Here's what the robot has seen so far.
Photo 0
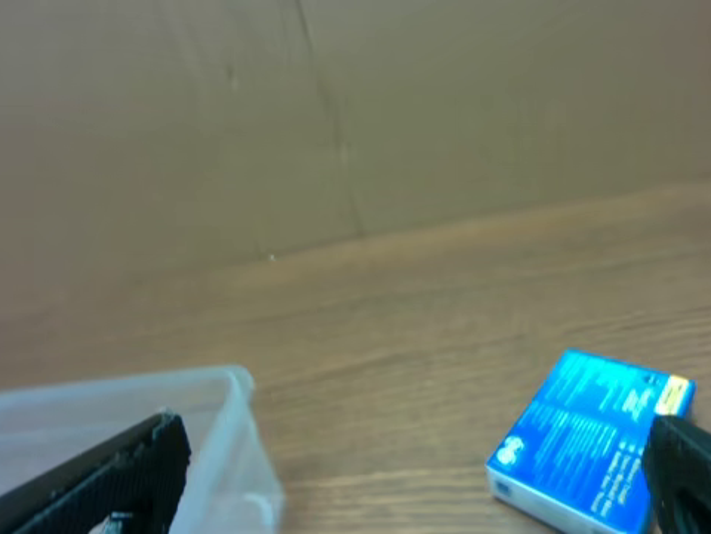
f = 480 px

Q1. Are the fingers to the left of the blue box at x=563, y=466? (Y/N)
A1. Y

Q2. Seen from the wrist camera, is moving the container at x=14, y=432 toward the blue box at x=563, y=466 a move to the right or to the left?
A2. right

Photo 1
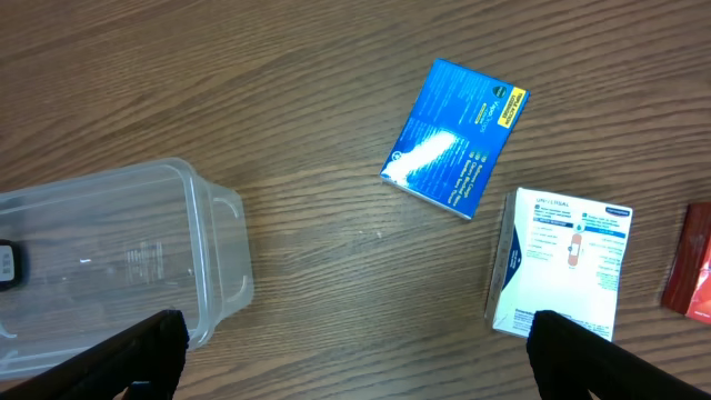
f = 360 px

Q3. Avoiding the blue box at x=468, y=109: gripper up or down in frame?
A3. down

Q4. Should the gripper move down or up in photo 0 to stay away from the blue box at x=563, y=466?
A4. up

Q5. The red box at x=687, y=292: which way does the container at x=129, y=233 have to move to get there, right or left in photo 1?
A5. right

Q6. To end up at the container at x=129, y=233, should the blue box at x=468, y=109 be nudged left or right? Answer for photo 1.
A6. left

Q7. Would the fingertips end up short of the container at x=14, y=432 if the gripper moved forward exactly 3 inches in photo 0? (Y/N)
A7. Y

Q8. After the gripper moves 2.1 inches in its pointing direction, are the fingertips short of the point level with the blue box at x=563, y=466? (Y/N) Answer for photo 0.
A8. Y

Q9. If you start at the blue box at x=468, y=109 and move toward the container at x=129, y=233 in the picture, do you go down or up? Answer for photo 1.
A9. down

